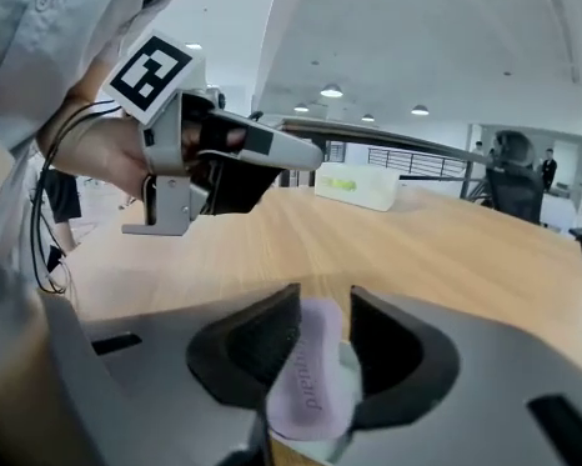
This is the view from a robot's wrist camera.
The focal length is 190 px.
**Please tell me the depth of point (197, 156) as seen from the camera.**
About 0.151 metres

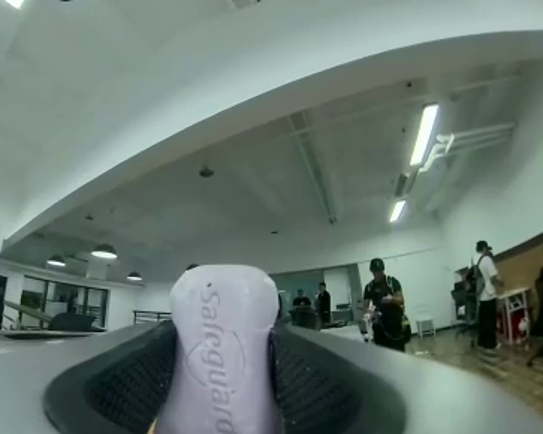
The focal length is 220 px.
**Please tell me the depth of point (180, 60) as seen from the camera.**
About 1.537 metres

